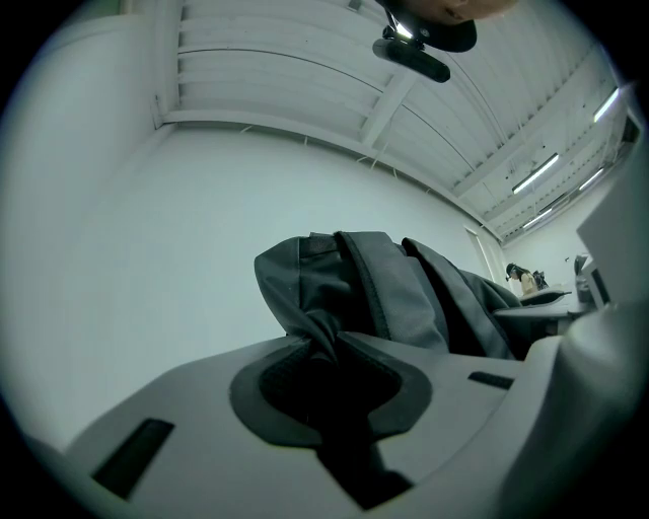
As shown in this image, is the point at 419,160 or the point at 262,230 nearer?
the point at 262,230

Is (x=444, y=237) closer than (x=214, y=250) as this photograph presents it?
No

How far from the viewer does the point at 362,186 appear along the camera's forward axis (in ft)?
3.998

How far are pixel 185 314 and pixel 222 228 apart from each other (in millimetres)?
414

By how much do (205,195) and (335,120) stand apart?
1.314 metres

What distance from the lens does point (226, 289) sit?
21.68 inches

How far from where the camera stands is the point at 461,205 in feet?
6.481

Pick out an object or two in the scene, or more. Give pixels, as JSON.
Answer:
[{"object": "backpack", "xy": [385, 295]}]

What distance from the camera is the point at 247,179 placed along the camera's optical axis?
0.824 meters

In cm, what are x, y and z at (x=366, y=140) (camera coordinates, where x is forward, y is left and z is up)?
(118.4, -40.0, 110.3)

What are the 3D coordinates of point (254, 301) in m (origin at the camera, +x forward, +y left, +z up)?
(0.573, 0.280, -0.172)

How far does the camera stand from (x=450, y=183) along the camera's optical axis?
1.826 m

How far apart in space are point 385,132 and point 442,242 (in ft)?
4.202

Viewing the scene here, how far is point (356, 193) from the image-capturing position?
113.6 centimetres

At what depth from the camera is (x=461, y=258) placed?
4.645 feet

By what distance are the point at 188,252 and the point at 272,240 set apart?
390mm

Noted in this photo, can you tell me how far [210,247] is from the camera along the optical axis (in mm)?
590

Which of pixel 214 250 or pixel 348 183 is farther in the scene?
pixel 348 183
